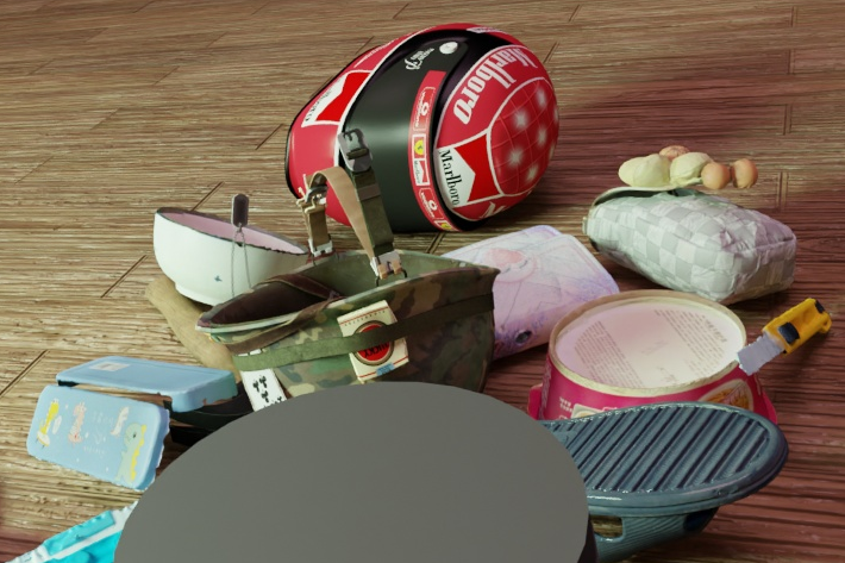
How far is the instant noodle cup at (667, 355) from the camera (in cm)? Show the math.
Opposite edges: (528, 408), (775, 410)
True size ≈ 18.0 cm
Size in the image = √((775 − 528)² + (410 − 408)²) = 247 px
Focal length ≈ 1090 px
Depth = focal length × true size / size in the image = 1090 × 18.0 / 247 = 79.4 cm
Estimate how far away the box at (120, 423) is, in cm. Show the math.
Opposite edges: (39, 395), (236, 395)
True size ≈ 15.5 cm
Size in the image = 236 − 39 = 197 px
Depth = focal length × true size / size in the image = 1090 × 15.5 / 197 = 85.8 cm
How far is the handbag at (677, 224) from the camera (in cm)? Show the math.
Opposite edges: (584, 232), (793, 232)
True size ≈ 18.2 cm
Size in the image = 793 − 584 = 209 px
Depth = focal length × true size / size in the image = 1090 × 18.2 / 209 = 94.9 cm
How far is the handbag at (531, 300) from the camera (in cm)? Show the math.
Opposite edges: (494, 351), (618, 289)
True size ≈ 12.1 cm
Size in the image = √((618 − 494)² + (351 − 289)²) = 139 px
Depth = focal length × true size / size in the image = 1090 × 12.1 / 139 = 94.9 cm
